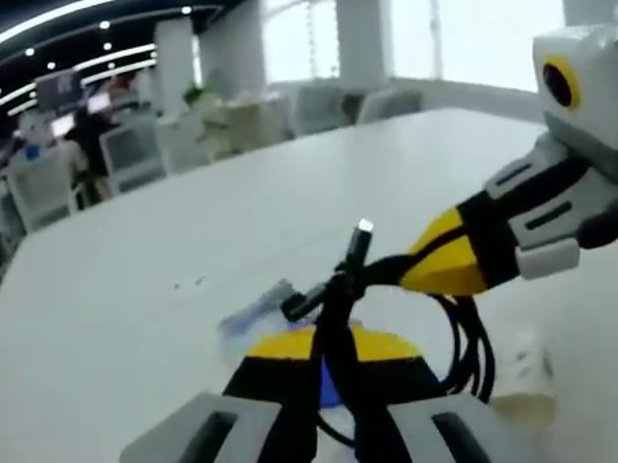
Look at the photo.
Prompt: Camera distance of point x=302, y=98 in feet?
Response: 7.5

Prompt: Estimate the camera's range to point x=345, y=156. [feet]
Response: 2.7

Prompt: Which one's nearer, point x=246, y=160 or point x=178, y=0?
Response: point x=246, y=160

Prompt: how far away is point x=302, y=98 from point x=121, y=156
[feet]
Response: 5.0

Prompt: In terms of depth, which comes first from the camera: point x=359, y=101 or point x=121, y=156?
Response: point x=121, y=156

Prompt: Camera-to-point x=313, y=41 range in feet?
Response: 10.0

